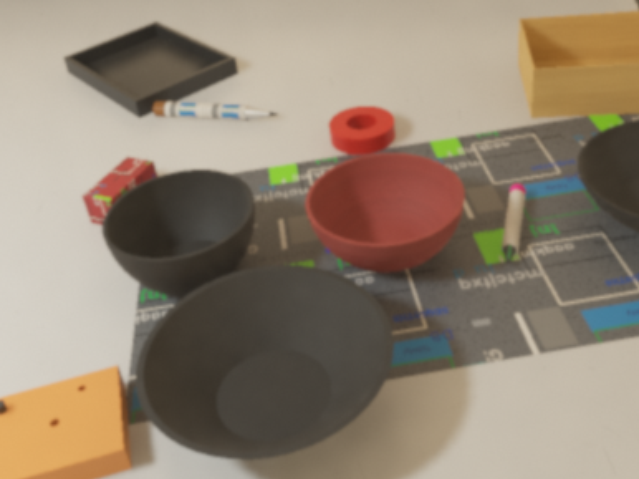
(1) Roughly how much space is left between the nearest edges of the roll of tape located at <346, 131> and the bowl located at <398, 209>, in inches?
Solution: approx. 4 inches
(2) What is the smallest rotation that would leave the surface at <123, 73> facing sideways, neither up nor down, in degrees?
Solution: approx. 90°
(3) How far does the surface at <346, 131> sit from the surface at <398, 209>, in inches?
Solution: approx. 5 inches
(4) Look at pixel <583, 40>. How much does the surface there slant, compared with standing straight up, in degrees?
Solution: approx. 0°
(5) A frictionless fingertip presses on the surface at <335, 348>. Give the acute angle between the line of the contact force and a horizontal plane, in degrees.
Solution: approx. 46°
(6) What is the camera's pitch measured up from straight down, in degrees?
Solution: approx. 52°
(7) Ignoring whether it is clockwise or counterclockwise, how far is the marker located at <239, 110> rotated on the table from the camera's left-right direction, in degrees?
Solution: approx. 16°
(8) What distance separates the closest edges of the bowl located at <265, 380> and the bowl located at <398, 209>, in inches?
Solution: approx. 1 inch
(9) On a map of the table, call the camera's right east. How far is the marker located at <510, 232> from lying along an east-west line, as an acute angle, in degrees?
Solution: approx. 74°
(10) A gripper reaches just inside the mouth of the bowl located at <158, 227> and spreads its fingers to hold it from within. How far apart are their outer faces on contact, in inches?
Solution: approx. 5 inches
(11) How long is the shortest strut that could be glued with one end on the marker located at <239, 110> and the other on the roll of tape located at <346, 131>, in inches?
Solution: approx. 3 inches
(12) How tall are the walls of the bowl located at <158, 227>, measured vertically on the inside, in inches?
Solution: approx. 2 inches
